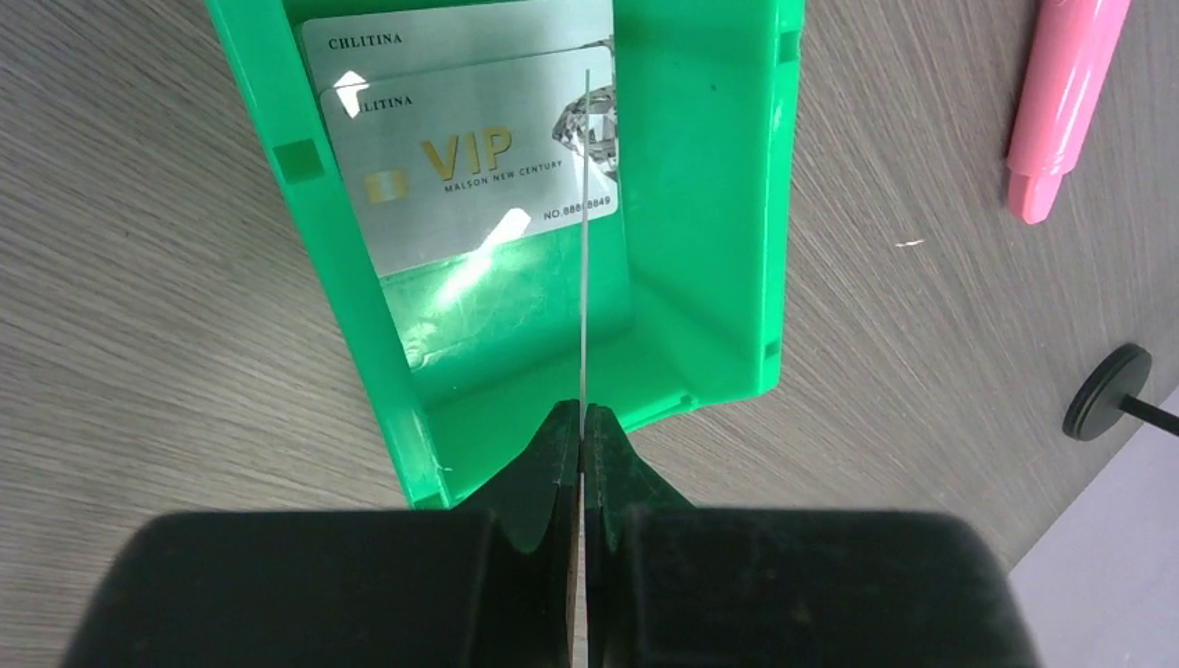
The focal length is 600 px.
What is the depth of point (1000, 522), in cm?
65.8
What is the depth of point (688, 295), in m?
0.211
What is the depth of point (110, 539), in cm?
19.6
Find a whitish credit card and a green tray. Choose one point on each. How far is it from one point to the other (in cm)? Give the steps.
Whitish credit card: pixel (456, 145), depth: about 17.3 cm
Green tray: pixel (469, 369), depth: about 23.1 cm
Difference in the image plane: about 6.8 cm
Depth difference = 23.1 - 17.3 = 5.8 cm
Distance = sqrt(difference in the image plane^2 + depth difference^2) = sqrt(6.8^2 + 5.8^2) = 8.9 cm
